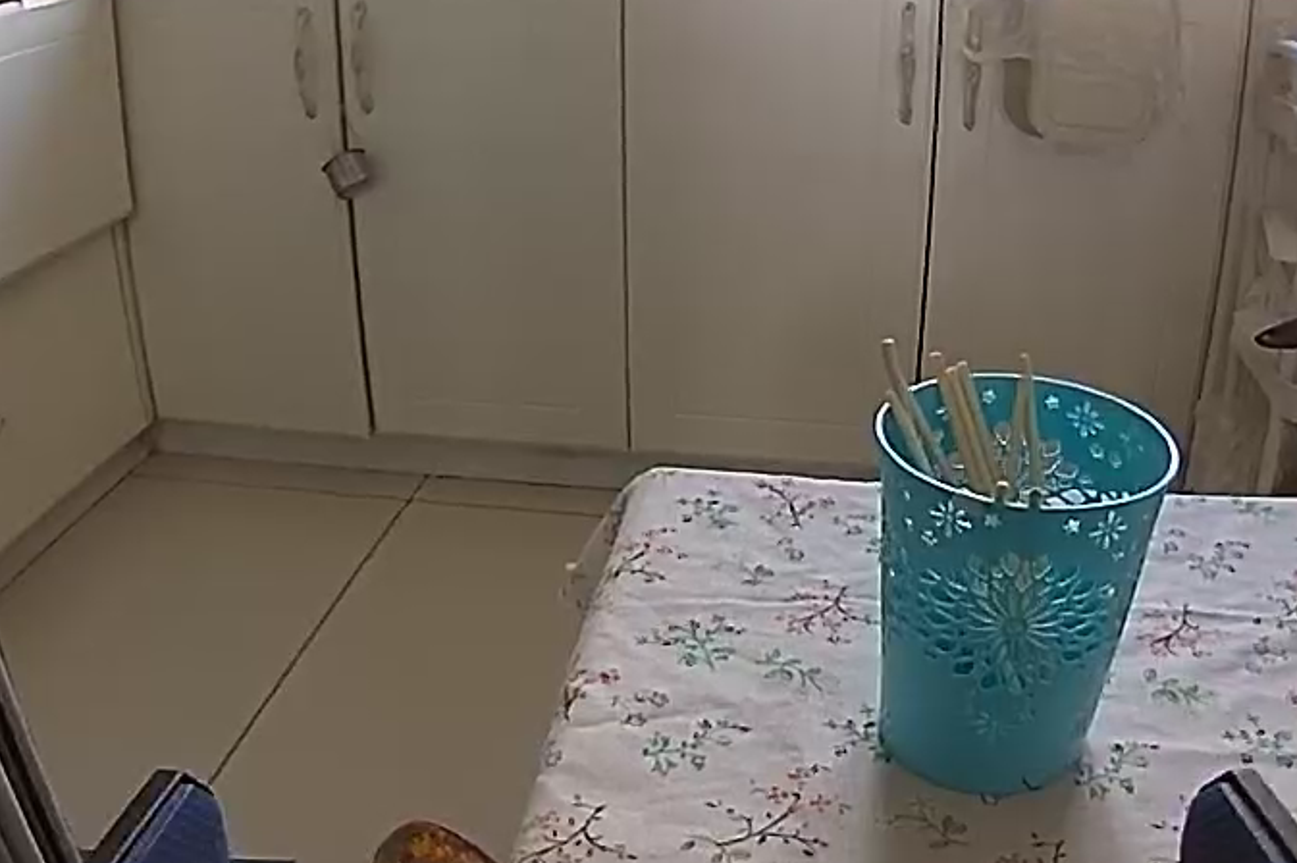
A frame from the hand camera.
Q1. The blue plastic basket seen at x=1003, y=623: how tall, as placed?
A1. 149 mm

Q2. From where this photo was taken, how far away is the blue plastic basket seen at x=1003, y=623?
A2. 462 mm

